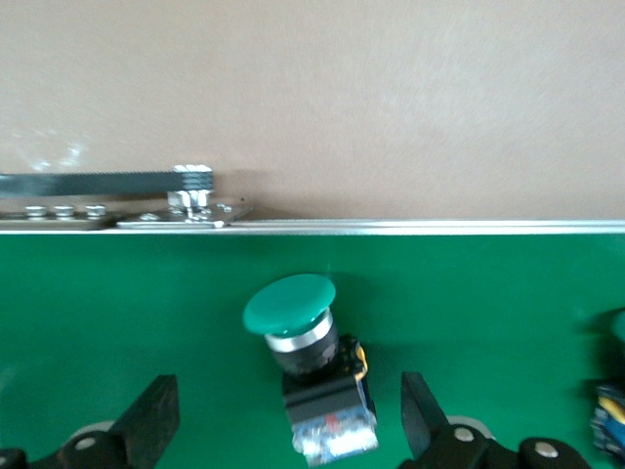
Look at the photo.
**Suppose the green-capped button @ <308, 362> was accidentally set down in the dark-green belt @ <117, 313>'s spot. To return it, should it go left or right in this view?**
right

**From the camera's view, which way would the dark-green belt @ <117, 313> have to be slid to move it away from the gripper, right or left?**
left

